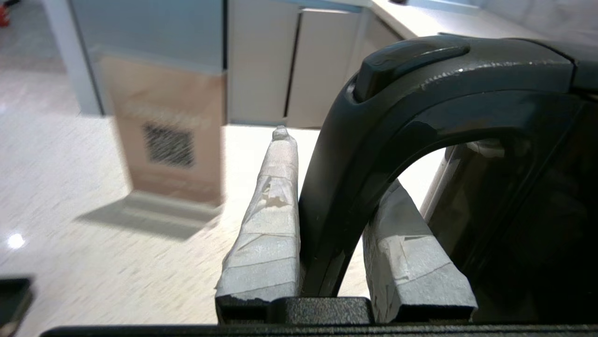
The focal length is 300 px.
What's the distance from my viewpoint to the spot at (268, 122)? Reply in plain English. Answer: The spot at (268, 122) appears at a camera distance of 1.80 m.
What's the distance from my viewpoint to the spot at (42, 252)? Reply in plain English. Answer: The spot at (42, 252) appears at a camera distance of 0.26 m.
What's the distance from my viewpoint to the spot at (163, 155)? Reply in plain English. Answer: The spot at (163, 155) appears at a camera distance of 0.29 m.
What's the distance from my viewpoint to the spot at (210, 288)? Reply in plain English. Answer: The spot at (210, 288) appears at a camera distance of 0.26 m.
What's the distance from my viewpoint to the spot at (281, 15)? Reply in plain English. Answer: The spot at (281, 15) appears at a camera distance of 1.42 m.
